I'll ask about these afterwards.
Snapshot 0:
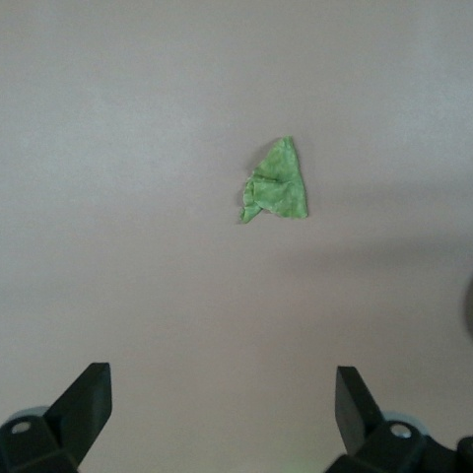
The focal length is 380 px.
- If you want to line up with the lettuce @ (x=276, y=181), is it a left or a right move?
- My answer: right.
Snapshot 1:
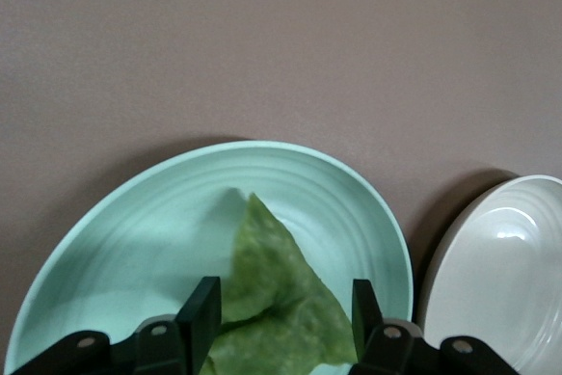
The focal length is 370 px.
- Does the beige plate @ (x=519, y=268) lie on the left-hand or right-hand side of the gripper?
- For the beige plate @ (x=519, y=268), it's right.
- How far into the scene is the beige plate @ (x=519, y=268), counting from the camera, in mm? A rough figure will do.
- Around 282 millimetres.
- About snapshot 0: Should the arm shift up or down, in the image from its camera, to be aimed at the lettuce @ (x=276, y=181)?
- It's up.
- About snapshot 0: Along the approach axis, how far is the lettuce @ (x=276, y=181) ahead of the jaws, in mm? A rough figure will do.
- Around 386 millimetres to go.
